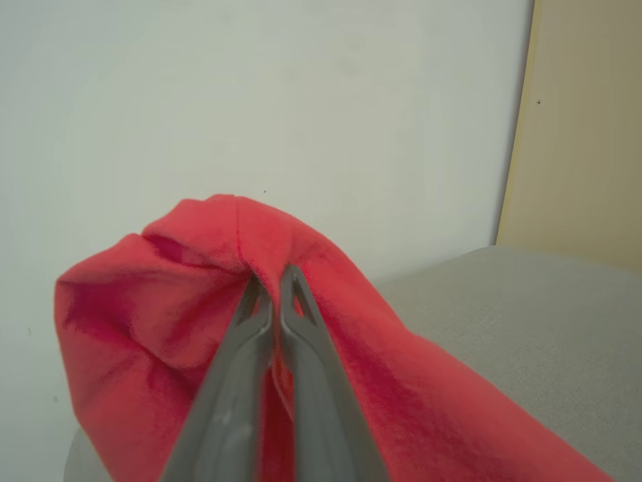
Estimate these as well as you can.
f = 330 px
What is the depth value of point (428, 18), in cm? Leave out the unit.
67.1
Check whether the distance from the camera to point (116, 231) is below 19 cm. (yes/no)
No.
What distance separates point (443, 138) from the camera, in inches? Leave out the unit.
31.1
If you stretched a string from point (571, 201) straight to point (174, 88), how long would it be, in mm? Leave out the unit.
835
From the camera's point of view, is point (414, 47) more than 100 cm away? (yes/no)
No.
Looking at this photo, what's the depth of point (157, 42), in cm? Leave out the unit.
43.6
